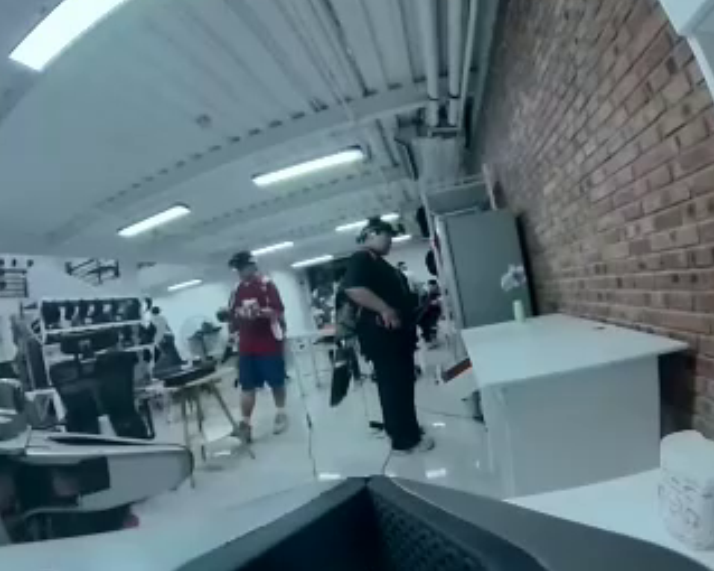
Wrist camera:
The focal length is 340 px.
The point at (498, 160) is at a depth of 251.1 cm.
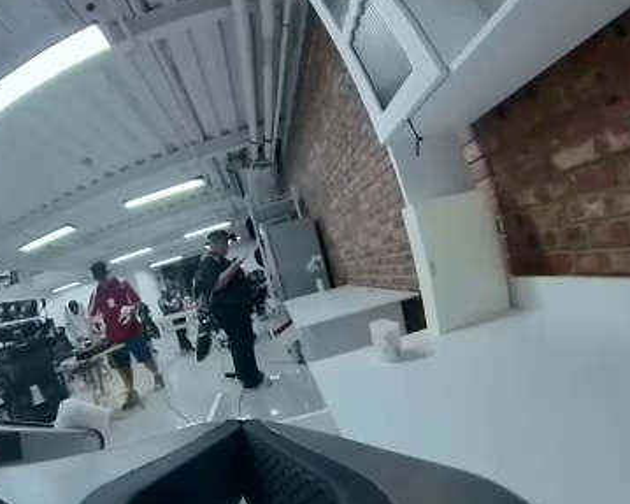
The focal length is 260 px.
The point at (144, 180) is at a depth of 297.7 cm.
